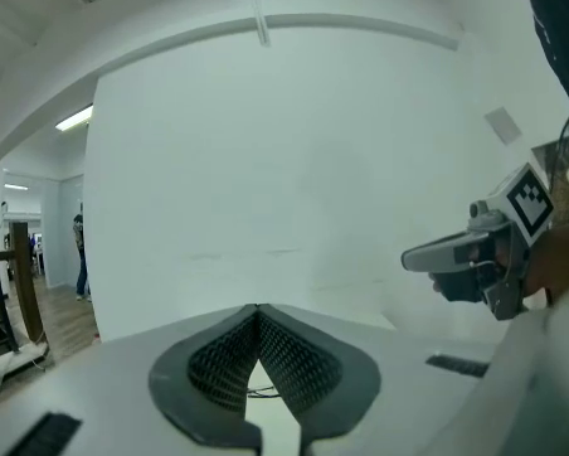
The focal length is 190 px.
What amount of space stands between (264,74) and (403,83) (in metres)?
0.674

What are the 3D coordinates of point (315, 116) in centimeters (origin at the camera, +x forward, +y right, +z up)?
(70.5, 13.7, 45.0)

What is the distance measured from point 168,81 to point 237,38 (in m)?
0.416

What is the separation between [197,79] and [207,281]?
0.913 metres

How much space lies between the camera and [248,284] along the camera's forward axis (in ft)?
2.334

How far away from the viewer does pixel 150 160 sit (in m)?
0.674

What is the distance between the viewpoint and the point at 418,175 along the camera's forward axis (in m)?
0.735

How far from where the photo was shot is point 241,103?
687 millimetres

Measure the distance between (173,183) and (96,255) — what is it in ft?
1.901

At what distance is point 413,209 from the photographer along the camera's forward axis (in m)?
0.736

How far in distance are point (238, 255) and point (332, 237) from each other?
363 millimetres

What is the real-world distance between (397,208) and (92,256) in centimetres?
143.7

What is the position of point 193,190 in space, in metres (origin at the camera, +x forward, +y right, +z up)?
(0.689, -0.362, 0.147)

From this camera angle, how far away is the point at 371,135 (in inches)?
28.35

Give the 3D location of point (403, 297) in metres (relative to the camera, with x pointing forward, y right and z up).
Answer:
(0.739, 0.503, -0.295)

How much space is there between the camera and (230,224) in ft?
2.303

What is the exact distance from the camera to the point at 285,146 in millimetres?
703

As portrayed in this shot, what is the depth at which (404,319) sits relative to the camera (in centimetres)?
74.0
